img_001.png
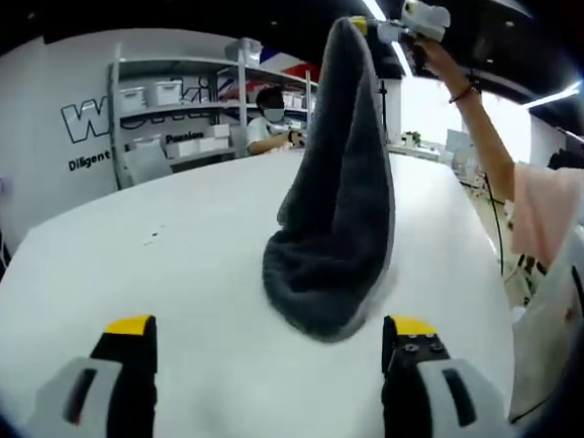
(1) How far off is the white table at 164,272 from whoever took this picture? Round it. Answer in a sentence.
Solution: From where the picture was taken, the white table at 164,272 is about 0.3 meters away.
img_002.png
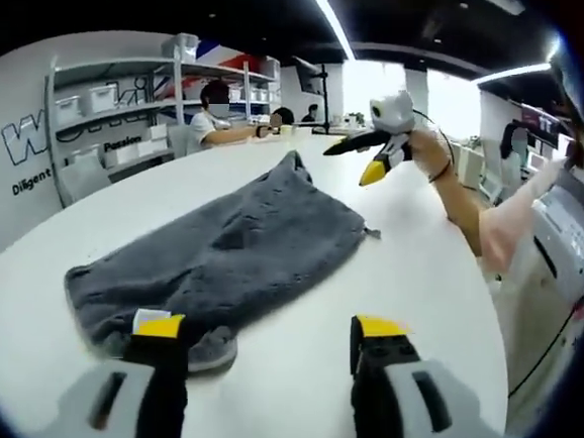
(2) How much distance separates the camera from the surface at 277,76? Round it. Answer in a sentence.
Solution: The distance from the camera to the surface at 277,76 comes out to 4.3 meters.
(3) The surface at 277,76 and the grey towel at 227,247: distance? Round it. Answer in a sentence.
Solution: Measured point to point, the surface at 277,76 and the grey towel at 227,247 are 5.3 meters apart.
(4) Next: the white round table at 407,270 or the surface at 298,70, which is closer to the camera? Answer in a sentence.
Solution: Of the white round table at 407,270 and the surface at 298,70, the one in front from the camera's view is the white round table at 407,270.
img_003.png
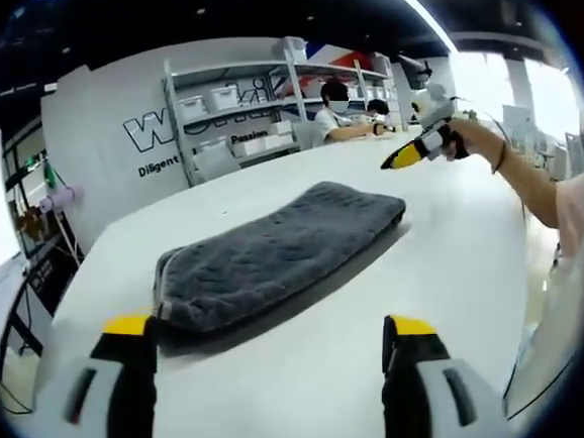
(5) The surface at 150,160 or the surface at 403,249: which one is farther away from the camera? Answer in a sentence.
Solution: Seen from the camera, of the surface at 150,160 and the surface at 403,249 the further one is the surface at 150,160.
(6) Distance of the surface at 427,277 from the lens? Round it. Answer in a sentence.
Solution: The depth at the surface at 427,277 is 0.2 meters.
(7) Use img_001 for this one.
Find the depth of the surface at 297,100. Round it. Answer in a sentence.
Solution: The image puts the surface at 297,100 at a depth of 3.3 meters.
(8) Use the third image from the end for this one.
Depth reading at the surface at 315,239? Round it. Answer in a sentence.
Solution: Looking through the camera, the surface at 315,239 is about 0.3 meters away.
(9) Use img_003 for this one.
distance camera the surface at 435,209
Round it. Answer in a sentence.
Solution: Measured from the camera, the surface at 435,209 is 0.3 meters away.
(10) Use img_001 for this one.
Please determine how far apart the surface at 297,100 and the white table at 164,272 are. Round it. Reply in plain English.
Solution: Straight-line distance, the surface at 297,100 to the white table at 164,272: 3.8 meters.
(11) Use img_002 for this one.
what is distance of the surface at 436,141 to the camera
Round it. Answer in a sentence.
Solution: The z-distance from the camera to the surface at 436,141 is 0.3 meters.
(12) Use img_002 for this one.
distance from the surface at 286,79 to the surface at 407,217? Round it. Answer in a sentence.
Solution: In the real scene, the surface at 286,79 and the surface at 407,217 are separated by 5.8 meters, point to point.
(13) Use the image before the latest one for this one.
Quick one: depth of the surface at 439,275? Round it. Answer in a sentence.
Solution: Judging by eye, the surface at 439,275 is 0.2 meters from the camera.
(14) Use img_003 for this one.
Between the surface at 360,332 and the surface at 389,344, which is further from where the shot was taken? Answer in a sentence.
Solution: Of the surface at 389,344 and the surface at 360,332, the one farther from the camera is the surface at 360,332.
